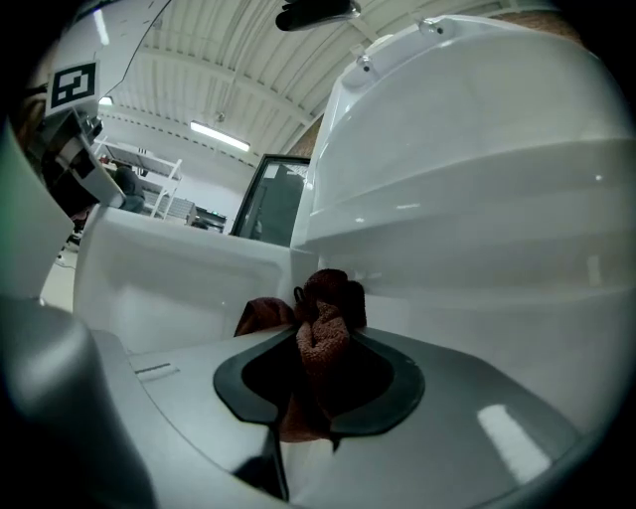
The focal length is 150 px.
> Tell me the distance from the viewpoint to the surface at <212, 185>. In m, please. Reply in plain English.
It's roughly 3.00 m from the lens.
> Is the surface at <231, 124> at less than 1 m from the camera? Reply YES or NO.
NO
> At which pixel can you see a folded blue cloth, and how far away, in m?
I don't see any folded blue cloth in this image.
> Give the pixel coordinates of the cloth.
<323, 343>
